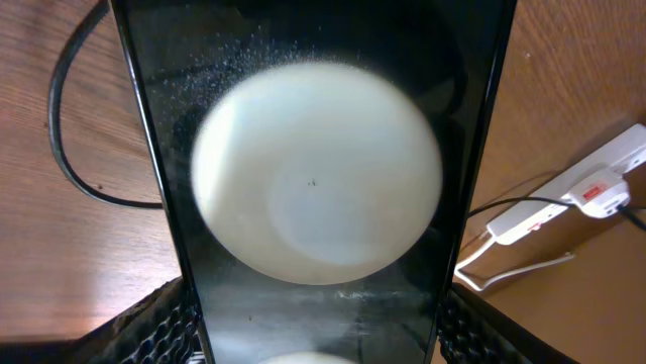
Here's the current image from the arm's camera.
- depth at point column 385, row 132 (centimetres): 6.6
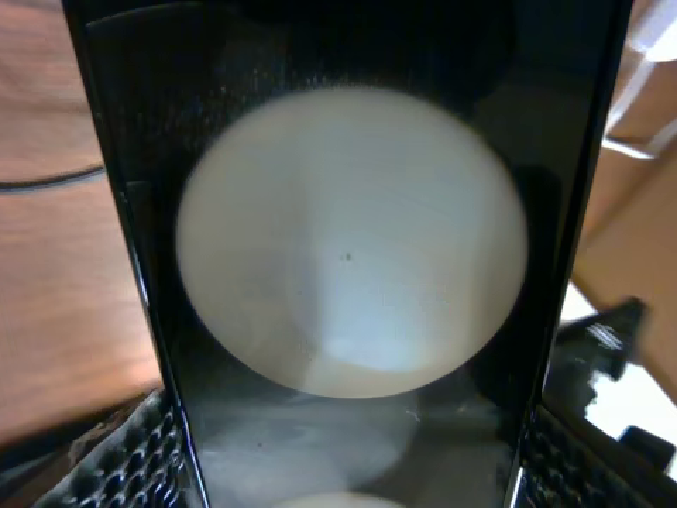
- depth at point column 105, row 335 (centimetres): 31.4
